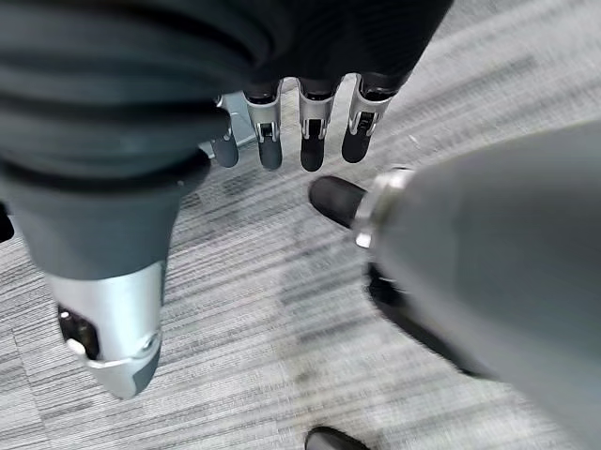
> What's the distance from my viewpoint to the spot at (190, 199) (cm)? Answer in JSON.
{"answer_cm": 46.6}
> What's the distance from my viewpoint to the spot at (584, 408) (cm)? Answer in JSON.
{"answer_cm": 8.0}
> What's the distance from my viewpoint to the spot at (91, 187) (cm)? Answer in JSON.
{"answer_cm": 4.7}
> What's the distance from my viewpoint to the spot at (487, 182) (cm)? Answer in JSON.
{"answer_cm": 10.6}
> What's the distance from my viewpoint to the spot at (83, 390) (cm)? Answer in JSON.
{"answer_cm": 50.3}
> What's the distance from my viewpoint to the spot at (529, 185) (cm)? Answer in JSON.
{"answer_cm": 9.3}
